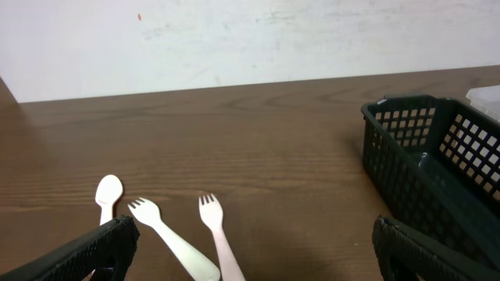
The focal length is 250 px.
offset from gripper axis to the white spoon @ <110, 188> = 7.5 in to the left, 5.3 in down
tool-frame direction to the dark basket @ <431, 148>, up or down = down
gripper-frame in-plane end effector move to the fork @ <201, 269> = 1.9 in to the left, 5.7 in down
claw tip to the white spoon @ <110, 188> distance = 12.3 in
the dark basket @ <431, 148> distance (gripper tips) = 14.0 in
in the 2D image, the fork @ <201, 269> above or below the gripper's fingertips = below
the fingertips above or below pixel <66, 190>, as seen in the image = below
